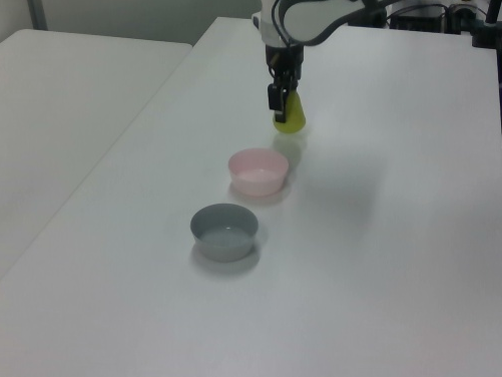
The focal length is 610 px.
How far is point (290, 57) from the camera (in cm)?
118.2
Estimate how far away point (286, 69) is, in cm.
119.9
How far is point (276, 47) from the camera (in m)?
1.193
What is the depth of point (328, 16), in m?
0.986
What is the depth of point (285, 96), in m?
1.239
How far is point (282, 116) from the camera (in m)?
1.264
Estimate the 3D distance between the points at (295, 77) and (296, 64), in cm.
7.0
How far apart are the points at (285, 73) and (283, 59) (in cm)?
3.5
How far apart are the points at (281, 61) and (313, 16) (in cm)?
20.2
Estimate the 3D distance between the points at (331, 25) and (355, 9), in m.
0.047
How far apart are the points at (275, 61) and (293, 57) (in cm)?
3.6
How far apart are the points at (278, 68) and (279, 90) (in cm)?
4.4
